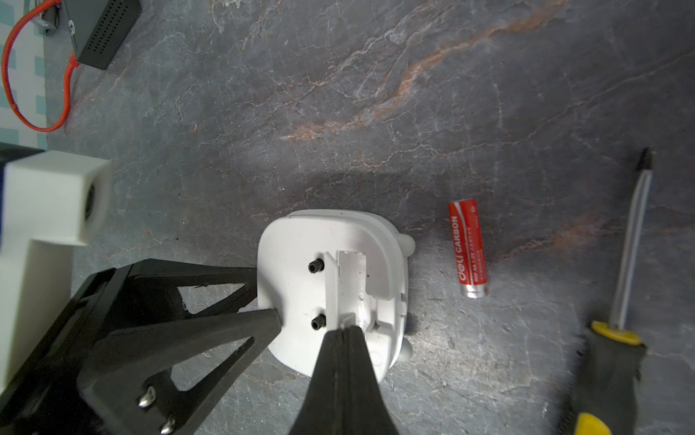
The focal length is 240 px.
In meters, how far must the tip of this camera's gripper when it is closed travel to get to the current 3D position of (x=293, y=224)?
0.067

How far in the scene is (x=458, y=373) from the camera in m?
0.143

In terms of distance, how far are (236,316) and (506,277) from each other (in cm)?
14.8

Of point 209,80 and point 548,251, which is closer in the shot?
point 548,251

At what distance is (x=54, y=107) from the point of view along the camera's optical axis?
1.270 ft

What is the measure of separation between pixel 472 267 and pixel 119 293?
0.188 metres

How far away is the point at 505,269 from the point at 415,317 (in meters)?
0.058

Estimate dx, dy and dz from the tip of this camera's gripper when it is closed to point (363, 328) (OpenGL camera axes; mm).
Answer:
(10, -5, -29)

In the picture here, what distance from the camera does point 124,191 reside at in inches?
11.83

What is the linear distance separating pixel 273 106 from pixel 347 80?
0.064 metres

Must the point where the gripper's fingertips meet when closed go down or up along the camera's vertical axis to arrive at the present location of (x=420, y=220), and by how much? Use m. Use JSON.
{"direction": "up", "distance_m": 0.045}

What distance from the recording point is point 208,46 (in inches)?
8.67

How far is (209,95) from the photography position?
0.730 ft

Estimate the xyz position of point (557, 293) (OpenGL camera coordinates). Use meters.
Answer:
(0.107, -0.038, -0.121)

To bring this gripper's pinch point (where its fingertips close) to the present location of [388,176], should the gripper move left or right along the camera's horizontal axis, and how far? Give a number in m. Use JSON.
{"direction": "right", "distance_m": 0.029}

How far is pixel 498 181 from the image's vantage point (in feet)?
0.423

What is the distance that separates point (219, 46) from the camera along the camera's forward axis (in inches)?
8.42

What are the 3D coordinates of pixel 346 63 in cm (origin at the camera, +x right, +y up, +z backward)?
(0.3, 9.1, -16.3)

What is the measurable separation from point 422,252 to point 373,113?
88 millimetres

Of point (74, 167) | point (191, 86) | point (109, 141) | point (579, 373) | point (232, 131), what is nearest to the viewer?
point (74, 167)

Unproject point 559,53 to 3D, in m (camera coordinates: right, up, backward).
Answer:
(0.104, 0.070, -0.115)

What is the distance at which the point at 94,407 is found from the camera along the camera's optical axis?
0.316ft

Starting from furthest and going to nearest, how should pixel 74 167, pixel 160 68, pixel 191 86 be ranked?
1. pixel 160 68
2. pixel 191 86
3. pixel 74 167

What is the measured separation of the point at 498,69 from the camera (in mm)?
126

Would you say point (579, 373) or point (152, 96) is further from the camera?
point (152, 96)

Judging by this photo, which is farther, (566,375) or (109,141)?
(109,141)

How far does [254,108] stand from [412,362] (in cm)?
21.0
